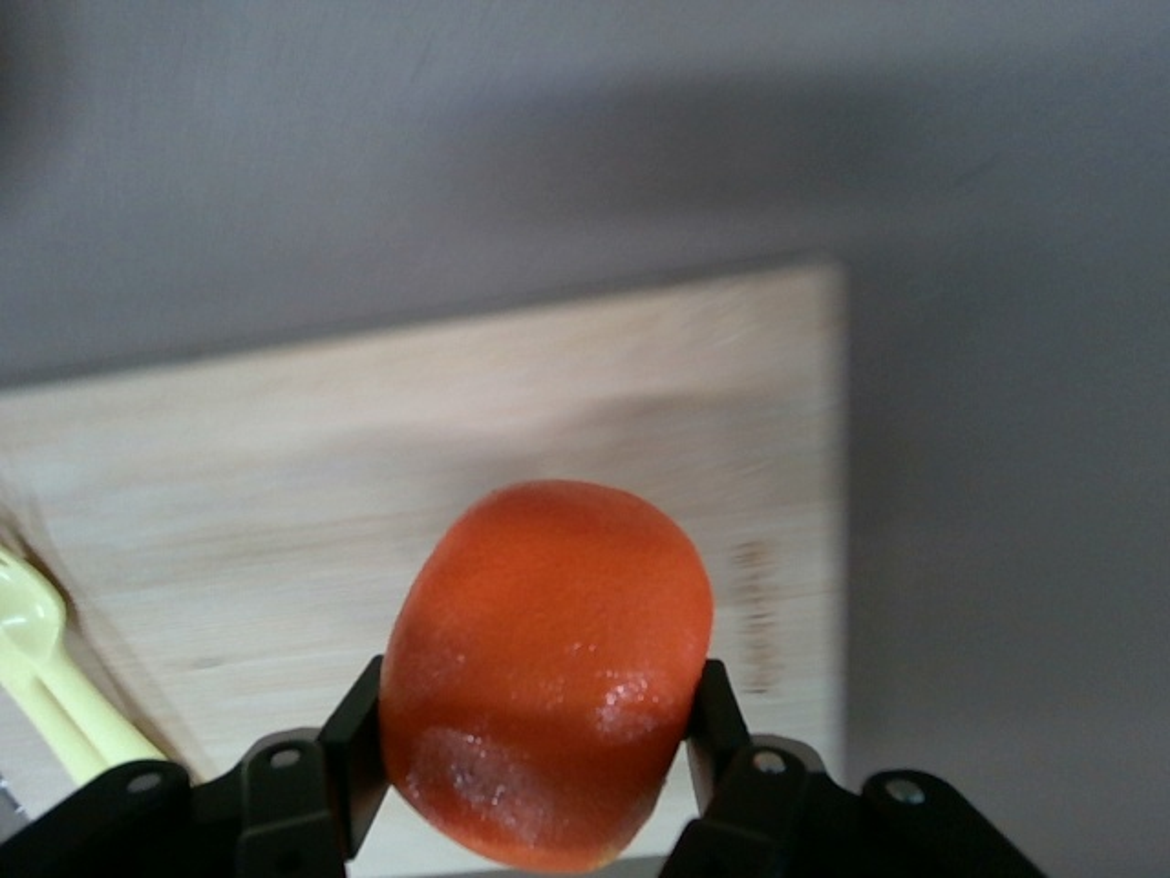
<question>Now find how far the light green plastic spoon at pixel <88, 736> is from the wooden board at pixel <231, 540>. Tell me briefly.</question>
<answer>Best guess: 10.5 centimetres.</answer>
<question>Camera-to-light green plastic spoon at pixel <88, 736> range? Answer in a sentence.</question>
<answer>The light green plastic spoon at pixel <88, 736> sits about 25.8 centimetres away.</answer>
